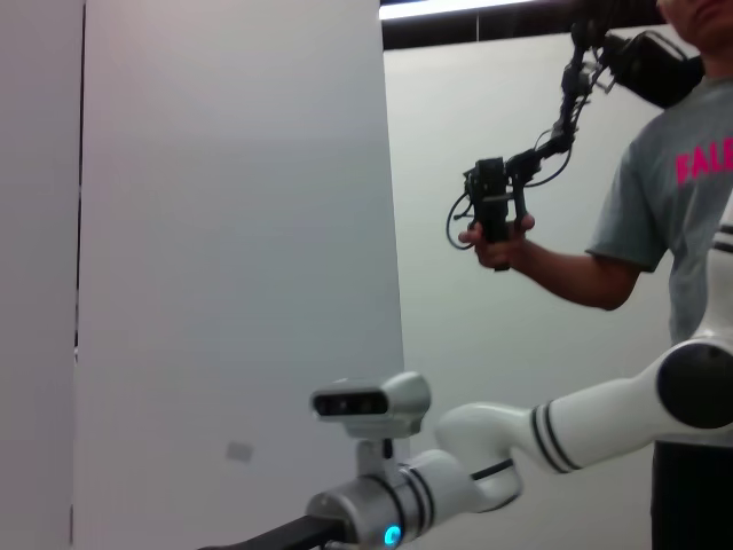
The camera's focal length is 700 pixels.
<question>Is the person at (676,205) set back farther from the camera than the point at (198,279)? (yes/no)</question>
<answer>Yes</answer>
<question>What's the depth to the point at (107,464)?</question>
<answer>About 87.4 centimeters from the camera.</answer>
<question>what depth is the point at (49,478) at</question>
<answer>Around 82.2 centimeters.</answer>
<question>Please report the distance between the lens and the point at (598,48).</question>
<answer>Looks like 140.7 centimeters.</answer>
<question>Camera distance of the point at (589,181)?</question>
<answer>Somewhere near 272.4 centimeters.</answer>
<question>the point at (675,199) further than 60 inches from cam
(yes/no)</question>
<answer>No</answer>
